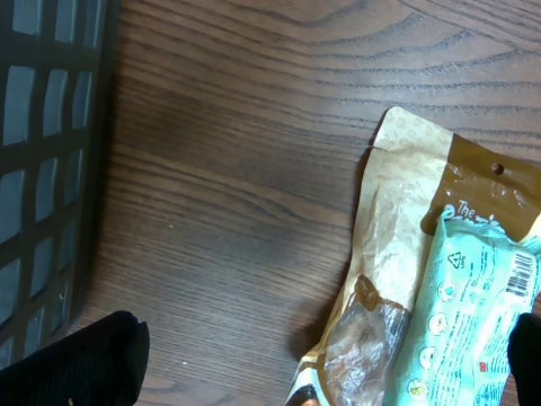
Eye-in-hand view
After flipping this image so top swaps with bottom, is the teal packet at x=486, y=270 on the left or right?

right

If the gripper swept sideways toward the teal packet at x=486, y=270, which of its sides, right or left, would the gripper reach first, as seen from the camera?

left

